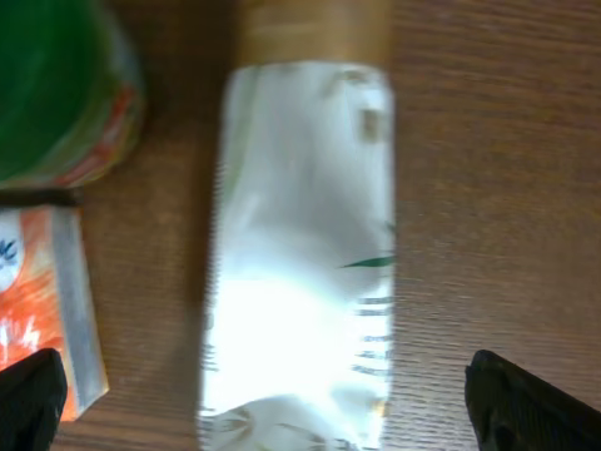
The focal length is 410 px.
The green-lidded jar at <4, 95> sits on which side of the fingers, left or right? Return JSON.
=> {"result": "left"}
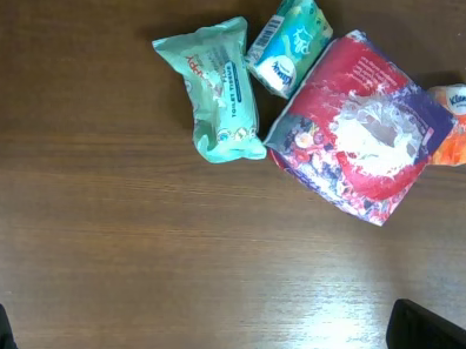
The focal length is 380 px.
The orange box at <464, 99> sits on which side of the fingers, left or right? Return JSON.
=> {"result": "right"}
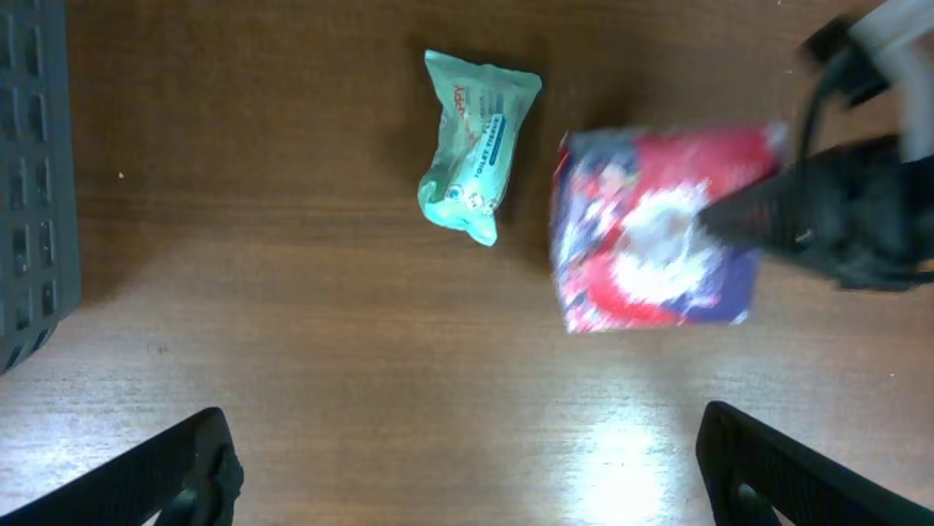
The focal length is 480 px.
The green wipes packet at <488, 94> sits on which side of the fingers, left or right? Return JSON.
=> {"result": "right"}
